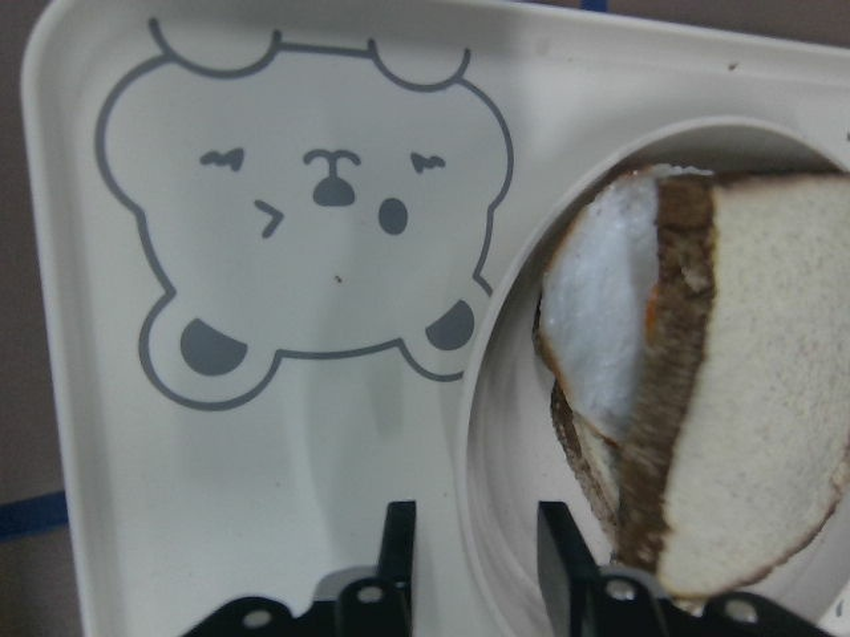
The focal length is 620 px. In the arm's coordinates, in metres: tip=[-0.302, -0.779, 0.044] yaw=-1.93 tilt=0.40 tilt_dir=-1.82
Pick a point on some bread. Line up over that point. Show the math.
Bread: at (727, 461)
Where the gripper would land: (419, 493)
Error right in the picture ≈ 0.080 m
Error up in the picture ≈ 0.012 m
Picture right, in the arm's axes = (cos(yaw), sin(yaw)) = (cos(-1.93), sin(-1.93)) = (-0.352, -0.936)
Picture up, in the arm's axes = (-sin(yaw), cos(yaw)) = (0.936, -0.352)
Move = error right × picture right + error up × picture up = 0.080 × (-0.352, -0.936) + 0.012 × (0.936, -0.352) = (-0.017, -0.079) m
Target = tip + move = (-0.302, -0.779) + (-0.017, -0.079) = (-0.319, -0.858) m
Length of the move = √((-0.017)² + (-0.079)²) = 0.081 m
Lined up before the move (within 0.02 m)? 0.081 ≥ 0.02, so no
